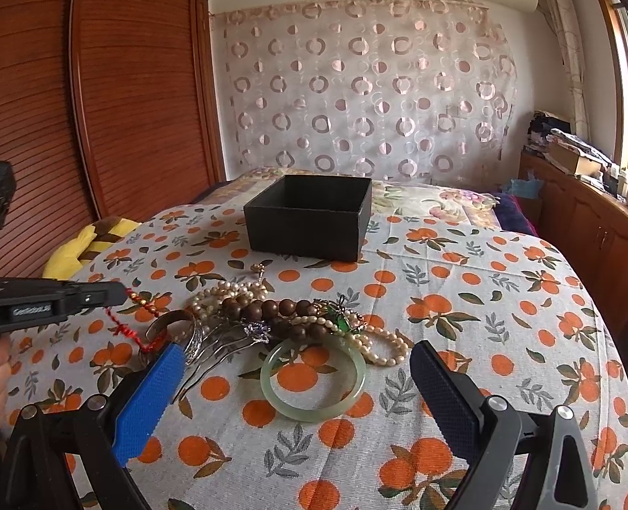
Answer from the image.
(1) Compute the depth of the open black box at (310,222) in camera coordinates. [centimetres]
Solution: 28.1 cm
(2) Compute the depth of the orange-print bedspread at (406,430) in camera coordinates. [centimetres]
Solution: 13.7 cm
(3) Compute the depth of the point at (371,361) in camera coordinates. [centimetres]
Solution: 18.5 cm
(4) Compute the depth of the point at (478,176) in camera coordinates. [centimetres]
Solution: 182.2 cm
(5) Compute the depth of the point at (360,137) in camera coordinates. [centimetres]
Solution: 197.6 cm
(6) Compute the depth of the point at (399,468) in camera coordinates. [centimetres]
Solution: 11.6 cm
